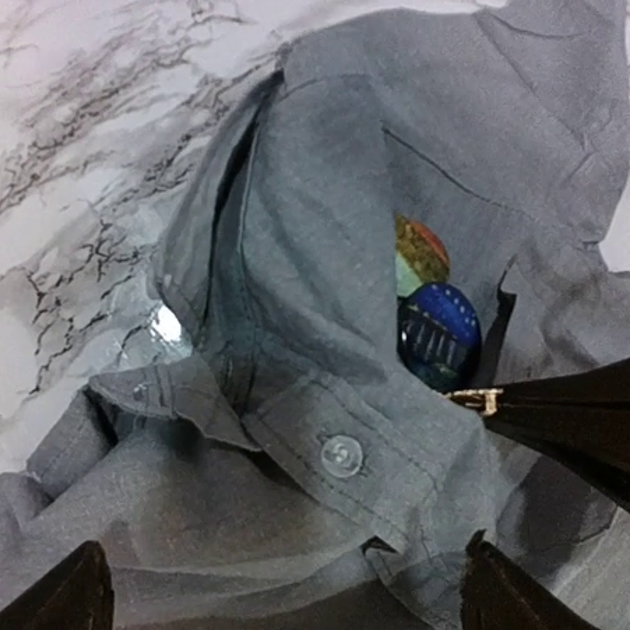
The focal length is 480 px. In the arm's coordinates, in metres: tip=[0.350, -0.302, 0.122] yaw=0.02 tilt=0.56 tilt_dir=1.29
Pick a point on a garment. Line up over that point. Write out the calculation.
Garment: pixel (281, 495)
Going straight down, the gripper lands at: (264, 525)
Error right in the picture: about 0.005 m
Error up in the picture: about 0.009 m
Picture right, in the arm's axes = (cos(yaw), sin(yaw)) = (cos(0.02), sin(0.02)) = (1.000, 0.020)
Picture up, in the arm's axes = (-sin(yaw), cos(yaw)) = (-0.020, 1.000)
Move = error right * picture right + error up * picture up = 0.005 * (1.000, 0.020) + 0.009 * (-0.020, 1.000) = (0.005, 0.009) m
New position = tip + move = (0.350, -0.302) + (0.005, 0.009) = (0.355, -0.293) m
Length of the move = sqrt(0.005^2 + 0.009^2) = 0.010 m
Lined up before the move (within 0.02 m)? 0.010 < 0.02, so yes
